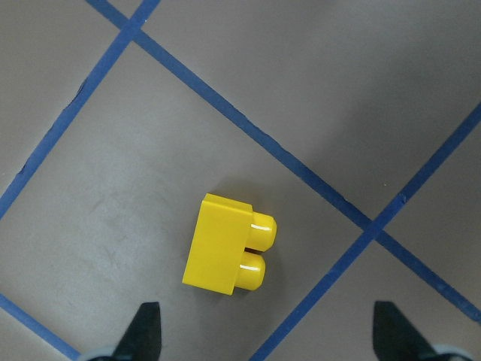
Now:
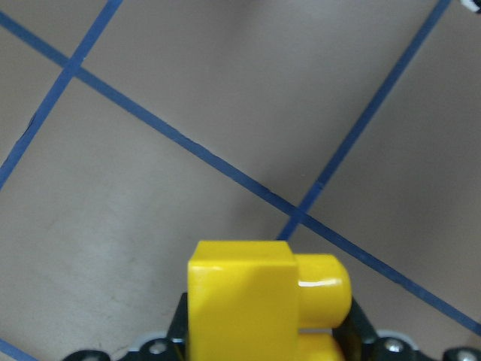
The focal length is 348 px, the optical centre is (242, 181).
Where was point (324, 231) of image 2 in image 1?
[400, 252]
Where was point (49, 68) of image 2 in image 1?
[106, 28]
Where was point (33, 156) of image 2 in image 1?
[80, 129]
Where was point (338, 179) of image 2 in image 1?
[427, 194]
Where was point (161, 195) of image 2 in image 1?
[218, 189]
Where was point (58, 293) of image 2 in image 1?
[94, 281]
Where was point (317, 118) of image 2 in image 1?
[413, 119]
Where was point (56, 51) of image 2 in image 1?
[116, 8]
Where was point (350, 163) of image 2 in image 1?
[444, 177]
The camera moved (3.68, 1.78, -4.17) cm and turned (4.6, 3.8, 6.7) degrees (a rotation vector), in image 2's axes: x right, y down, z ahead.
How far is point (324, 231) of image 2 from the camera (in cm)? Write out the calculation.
Same point in image 1: (400, 252)
Lens distortion: small
With the camera's turn undone = (400, 252) rotated by (-4.6, -3.8, -6.7) degrees = (384, 262)
Parallax in x = 384 - 324 = 60 px
Pixels from centre = 384 - 242 = 142 px
Depth = (focal length · move right - pixels from centre · move ahead) / parallax = (348 · 3.68 - 142 · (-4.17)) / 60 = (1280.64 - (-592.14)) / 60 = 1872.78 / 60 = 31.2 cm
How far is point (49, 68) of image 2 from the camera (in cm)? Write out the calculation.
Same point in image 1: (106, 28)
Lens distortion: small
With the camera's turn undone = (106, 28) rotated by (-4.6, -3.8, -6.7) degrees = (68, 74)
Parallax in x = 68 - 49 = 19 px
Pixels from centre = 68 - 242 = -174 px
Depth = (focal length · move right - pixels from centre · move ahead) / parallax = (348 · 3.68 - (-174) · (-4.17)) / 19 = (1280.64 - 725.58) / 19 = 555.06 / 19 = 29.2 cm
